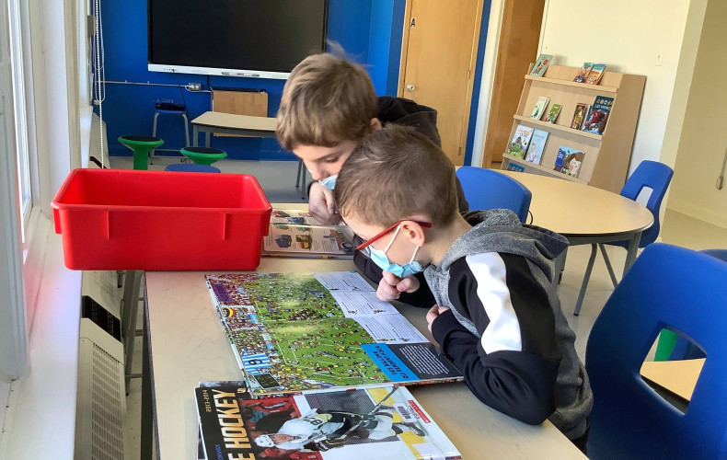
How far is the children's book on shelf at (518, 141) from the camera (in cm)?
543.4
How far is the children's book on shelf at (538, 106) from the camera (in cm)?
528.1
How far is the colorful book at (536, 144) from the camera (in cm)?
524.6
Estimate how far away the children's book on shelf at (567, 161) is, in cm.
487.5
